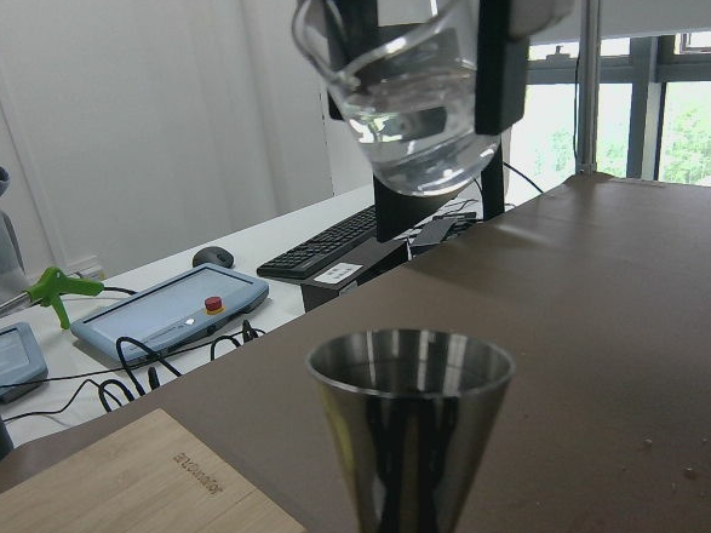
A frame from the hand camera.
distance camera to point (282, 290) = 43.0 inches
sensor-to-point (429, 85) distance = 7.7 inches
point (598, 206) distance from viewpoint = 40.5 inches
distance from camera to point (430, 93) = 7.8 inches
